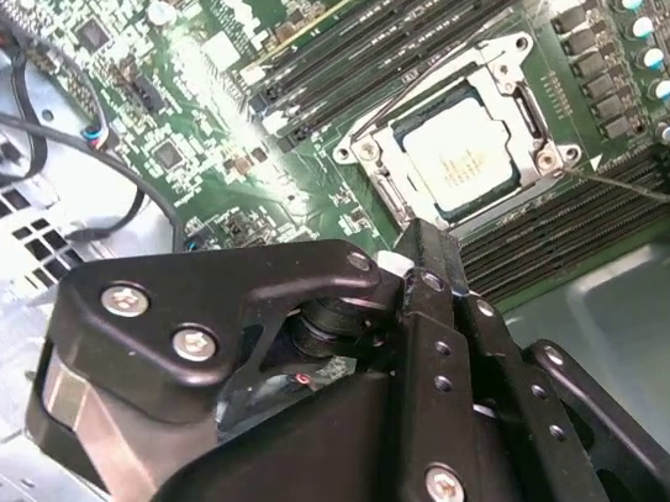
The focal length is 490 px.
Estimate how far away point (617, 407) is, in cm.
11.3
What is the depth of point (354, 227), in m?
0.26
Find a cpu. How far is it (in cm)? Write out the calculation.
Pixel: (462, 159)
Opposite edges: (436, 108), (491, 202)
Size in pixels = sqrt((491 - 436)**2 + (202 - 108)**2) = 109 px
True size ~ 5.2 cm
Distance from the camera = focal length * true size / size in pixels = 490 * 5.2 / 109 = 23.4 cm
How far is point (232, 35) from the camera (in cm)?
21.8
